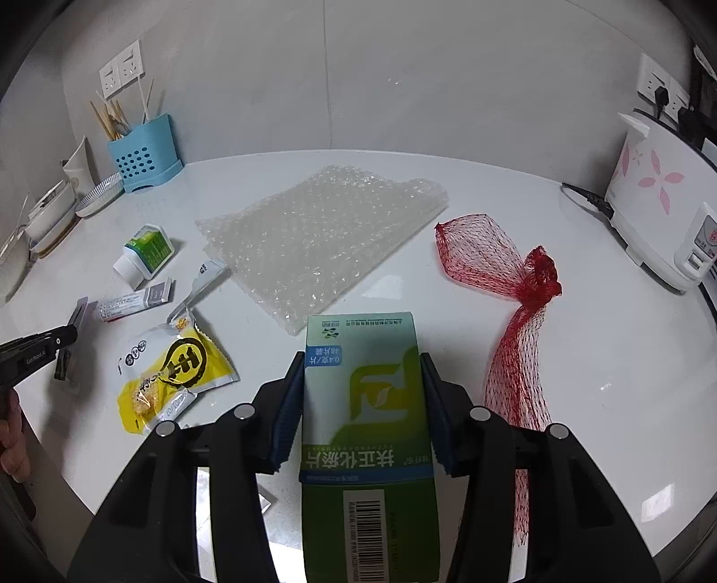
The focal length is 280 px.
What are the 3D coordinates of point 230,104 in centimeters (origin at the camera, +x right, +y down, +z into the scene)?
(-23.1, -32.3, 35.1)

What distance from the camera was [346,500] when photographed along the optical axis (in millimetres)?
73

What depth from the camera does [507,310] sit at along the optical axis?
0.654ft

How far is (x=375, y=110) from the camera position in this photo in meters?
0.352

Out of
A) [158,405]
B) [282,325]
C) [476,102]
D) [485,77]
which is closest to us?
[158,405]

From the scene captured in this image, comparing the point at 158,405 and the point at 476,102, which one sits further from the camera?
the point at 476,102

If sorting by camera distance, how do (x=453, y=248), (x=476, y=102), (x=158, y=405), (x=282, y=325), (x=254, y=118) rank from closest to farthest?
(x=158, y=405)
(x=282, y=325)
(x=453, y=248)
(x=476, y=102)
(x=254, y=118)

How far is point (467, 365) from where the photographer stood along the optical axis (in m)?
0.171

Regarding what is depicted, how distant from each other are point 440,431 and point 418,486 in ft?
0.075

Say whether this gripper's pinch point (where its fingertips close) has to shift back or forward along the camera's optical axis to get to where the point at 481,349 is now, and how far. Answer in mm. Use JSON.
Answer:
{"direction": "forward", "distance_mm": 49}

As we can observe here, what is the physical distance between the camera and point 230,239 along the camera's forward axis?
10.30 inches

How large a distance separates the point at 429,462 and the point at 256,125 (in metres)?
0.504

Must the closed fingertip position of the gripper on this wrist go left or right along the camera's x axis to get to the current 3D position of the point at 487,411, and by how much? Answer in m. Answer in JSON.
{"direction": "right", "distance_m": 0.037}

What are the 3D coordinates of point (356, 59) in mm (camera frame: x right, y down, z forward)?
(-13, -333, 291)

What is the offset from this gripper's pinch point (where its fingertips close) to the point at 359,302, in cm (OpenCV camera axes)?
(-0.5, -2.9, 7.7)

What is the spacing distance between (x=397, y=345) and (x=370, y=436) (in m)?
0.039

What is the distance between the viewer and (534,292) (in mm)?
188

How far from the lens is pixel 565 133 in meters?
0.302

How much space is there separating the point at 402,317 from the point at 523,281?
0.134 meters

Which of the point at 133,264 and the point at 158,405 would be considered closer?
the point at 158,405

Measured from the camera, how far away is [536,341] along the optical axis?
180 millimetres

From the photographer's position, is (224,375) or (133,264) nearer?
(224,375)

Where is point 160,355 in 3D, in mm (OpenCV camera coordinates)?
(-145, 45, 154)

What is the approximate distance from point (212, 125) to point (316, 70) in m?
0.221

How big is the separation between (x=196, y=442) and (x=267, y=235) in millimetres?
229

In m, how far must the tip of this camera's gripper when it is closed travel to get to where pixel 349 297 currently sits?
0.089

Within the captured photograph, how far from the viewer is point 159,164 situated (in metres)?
0.376
